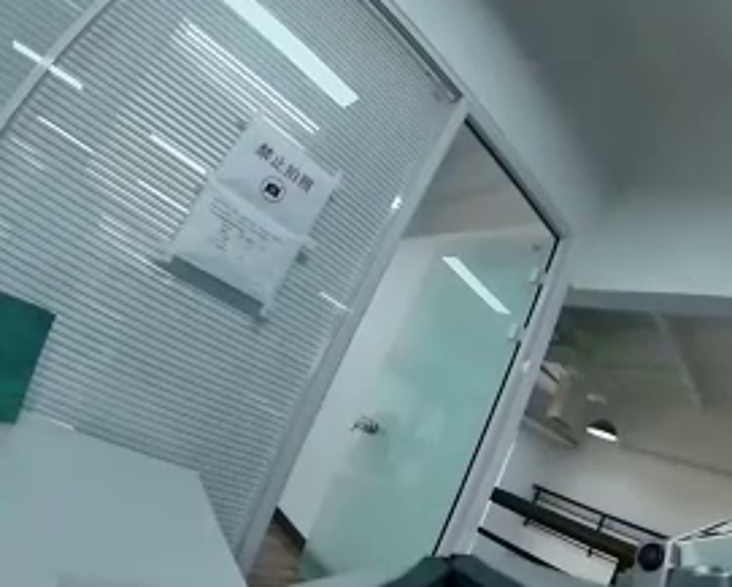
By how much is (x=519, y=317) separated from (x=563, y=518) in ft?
3.347

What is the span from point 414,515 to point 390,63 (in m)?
2.017

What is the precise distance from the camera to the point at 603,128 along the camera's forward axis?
2.299 metres

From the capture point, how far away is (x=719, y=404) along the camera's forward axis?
4383 mm

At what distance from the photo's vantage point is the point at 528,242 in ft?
7.288

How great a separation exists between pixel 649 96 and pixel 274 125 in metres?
2.237

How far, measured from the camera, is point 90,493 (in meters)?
0.665

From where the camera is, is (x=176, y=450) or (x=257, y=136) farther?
(x=257, y=136)

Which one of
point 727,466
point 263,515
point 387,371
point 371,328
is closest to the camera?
point 263,515

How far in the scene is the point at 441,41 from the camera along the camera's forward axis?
159.1 centimetres

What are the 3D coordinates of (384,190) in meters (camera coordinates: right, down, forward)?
(0.061, -0.368, 1.469)

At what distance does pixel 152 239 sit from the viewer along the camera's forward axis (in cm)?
108.2

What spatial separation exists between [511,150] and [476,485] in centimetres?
159.7

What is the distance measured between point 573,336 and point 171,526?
5725 millimetres

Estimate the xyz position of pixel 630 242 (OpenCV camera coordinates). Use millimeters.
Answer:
(1445, -330, 1969)

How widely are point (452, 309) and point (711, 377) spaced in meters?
4.782

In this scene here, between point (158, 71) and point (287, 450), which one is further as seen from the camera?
point (287, 450)

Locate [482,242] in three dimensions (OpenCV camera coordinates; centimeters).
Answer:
(71.2, -33.4, 248.2)

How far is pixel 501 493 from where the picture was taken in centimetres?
181.9

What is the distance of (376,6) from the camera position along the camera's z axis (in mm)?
1430

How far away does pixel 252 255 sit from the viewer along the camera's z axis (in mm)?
1212

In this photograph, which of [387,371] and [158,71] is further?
[387,371]

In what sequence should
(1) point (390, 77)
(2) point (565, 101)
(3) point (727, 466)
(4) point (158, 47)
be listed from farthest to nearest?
1. (3) point (727, 466)
2. (2) point (565, 101)
3. (1) point (390, 77)
4. (4) point (158, 47)
